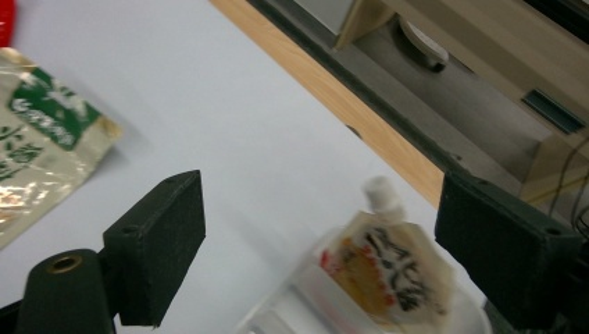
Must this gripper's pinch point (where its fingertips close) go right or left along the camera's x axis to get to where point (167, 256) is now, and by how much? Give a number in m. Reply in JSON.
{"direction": "left", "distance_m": 0.040}

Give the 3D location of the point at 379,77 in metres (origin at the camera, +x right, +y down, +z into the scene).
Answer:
(0.450, -0.469, 1.560)

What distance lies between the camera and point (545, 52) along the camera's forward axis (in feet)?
3.402

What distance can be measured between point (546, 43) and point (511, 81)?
161 millimetres

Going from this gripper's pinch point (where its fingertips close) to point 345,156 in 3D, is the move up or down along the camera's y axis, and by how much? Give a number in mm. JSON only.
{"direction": "up", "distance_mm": 23}

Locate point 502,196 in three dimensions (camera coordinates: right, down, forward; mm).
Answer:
(54, 8, 78)

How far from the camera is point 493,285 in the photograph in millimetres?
75

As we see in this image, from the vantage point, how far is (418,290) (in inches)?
7.53

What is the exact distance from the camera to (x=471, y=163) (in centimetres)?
141.6

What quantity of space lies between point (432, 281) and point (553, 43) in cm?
124.8

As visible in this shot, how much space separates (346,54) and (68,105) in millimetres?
1484

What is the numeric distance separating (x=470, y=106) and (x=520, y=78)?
0.543 metres

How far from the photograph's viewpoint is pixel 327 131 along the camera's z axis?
0.414 m

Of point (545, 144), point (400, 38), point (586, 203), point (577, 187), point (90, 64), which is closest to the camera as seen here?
point (90, 64)

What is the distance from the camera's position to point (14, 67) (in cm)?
27.7

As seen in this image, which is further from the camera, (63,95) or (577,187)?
(577,187)

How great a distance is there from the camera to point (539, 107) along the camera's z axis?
1.142 meters

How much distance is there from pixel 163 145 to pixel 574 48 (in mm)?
1299

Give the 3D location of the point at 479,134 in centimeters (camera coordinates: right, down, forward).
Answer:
(96.7, -17.3, 154.9)

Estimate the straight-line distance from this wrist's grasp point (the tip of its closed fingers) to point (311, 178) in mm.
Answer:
255

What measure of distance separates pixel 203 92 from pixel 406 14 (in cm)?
121.1

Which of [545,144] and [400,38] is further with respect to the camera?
[400,38]

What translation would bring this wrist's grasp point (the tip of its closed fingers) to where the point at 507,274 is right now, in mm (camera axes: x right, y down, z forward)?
(42, 17, -42)

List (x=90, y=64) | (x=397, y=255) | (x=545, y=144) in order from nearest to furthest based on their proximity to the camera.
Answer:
(x=397, y=255), (x=90, y=64), (x=545, y=144)

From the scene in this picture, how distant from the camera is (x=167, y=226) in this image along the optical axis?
7.4 centimetres

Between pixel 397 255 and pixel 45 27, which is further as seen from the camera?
pixel 45 27

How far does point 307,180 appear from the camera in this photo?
0.364 meters
